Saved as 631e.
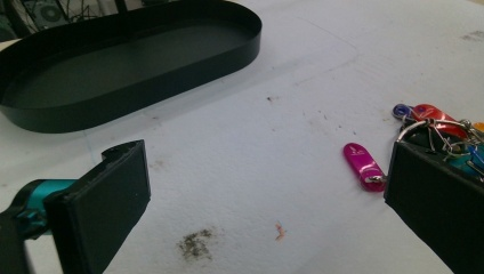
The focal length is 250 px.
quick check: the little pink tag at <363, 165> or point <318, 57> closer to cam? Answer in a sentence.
The closer one is the little pink tag at <363, 165>.
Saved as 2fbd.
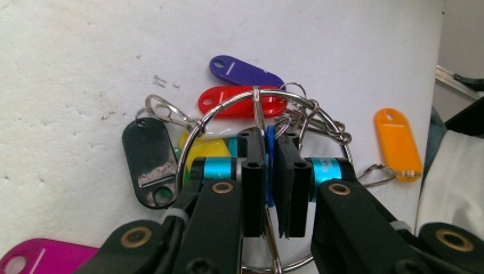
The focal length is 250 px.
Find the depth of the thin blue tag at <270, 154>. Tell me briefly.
Roughly 10.1 centimeters.
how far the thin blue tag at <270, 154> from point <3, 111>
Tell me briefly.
Roughly 13.1 centimeters.
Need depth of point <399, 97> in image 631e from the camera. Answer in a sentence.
That's 26.3 centimeters.
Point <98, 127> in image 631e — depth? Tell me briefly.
22.7 centimeters from the camera.
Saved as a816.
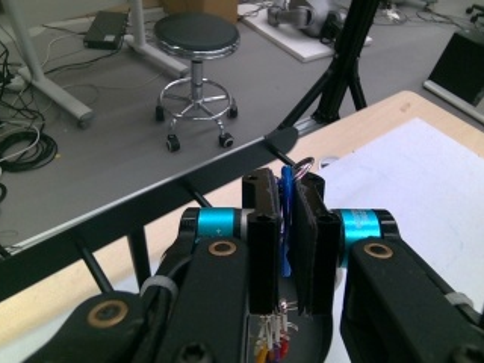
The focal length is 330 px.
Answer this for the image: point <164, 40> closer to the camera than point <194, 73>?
yes
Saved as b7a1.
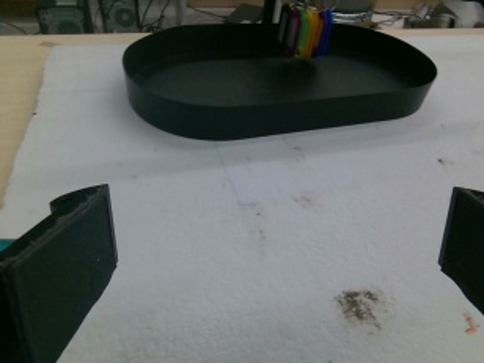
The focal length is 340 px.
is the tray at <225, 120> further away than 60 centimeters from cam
no
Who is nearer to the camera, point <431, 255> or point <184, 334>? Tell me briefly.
point <184, 334>
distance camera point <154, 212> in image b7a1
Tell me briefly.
Depth: 20.6 centimeters.
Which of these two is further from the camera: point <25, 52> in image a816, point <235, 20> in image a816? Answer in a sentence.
It would be point <235, 20> in image a816.
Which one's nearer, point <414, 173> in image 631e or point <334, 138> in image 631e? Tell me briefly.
Point <414, 173> in image 631e, by the look of it.
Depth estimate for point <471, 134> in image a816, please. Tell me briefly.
Close to 63.2 centimeters.
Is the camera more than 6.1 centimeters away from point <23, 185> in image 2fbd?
yes
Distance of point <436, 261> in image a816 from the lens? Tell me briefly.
Somewhere near 39.9 centimeters.
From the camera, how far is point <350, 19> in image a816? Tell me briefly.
128.6 centimeters or so.
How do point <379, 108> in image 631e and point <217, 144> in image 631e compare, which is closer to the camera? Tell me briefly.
Going with point <217, 144> in image 631e.
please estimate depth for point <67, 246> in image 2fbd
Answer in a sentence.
I'd estimate 10.1 centimeters.
